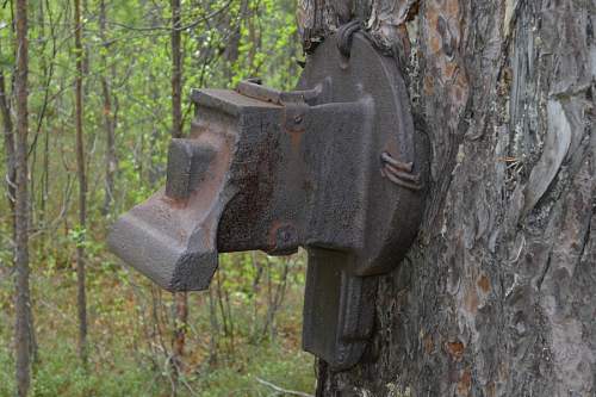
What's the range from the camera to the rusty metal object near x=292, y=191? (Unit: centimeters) about 124.0 cm
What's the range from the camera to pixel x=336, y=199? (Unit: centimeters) about 124.4 cm
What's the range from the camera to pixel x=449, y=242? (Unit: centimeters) about 117.5 cm
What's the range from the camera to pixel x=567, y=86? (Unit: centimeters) about 105.3 cm
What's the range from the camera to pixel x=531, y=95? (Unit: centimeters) about 108.0 cm
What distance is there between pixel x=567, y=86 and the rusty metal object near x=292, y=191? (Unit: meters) about 0.335 m
